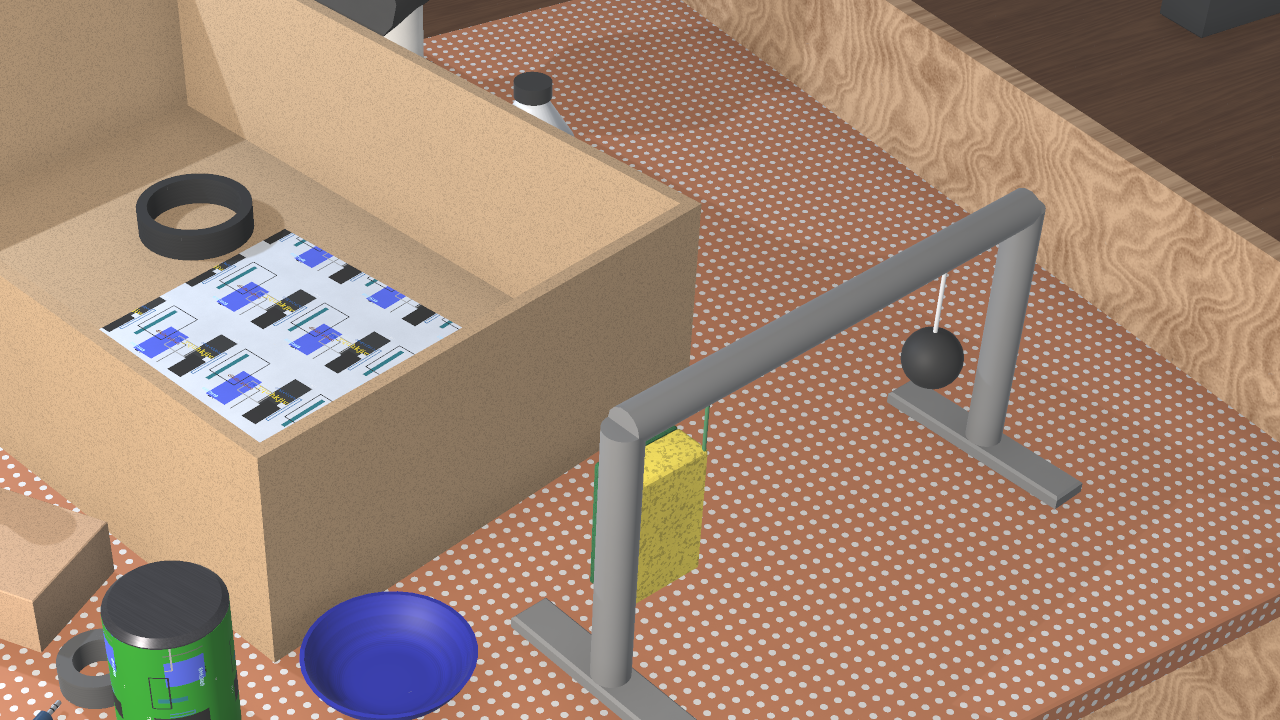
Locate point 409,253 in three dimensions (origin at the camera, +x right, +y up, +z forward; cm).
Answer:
(-18.8, 8.7, 170.7)

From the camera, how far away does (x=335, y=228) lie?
1731 mm

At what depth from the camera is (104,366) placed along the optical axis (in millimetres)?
1323

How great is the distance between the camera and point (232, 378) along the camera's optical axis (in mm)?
1565

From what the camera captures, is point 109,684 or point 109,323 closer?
point 109,684

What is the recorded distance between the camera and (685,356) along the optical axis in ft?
5.101

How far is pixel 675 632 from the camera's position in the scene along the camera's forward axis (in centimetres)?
137.6

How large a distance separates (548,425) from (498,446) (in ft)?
0.163

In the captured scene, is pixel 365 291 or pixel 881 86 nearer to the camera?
pixel 365 291

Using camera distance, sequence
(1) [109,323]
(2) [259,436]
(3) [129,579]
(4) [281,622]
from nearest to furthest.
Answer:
(3) [129,579] → (4) [281,622] → (2) [259,436] → (1) [109,323]

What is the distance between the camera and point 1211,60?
10.843ft

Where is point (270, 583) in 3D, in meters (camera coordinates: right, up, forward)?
(-0.229, -0.139, 1.298)

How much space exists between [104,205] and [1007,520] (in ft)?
2.596

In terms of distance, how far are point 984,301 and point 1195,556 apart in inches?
12.52

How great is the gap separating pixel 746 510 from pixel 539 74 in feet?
1.277

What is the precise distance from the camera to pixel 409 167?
1684mm

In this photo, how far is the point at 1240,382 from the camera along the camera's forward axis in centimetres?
158.0
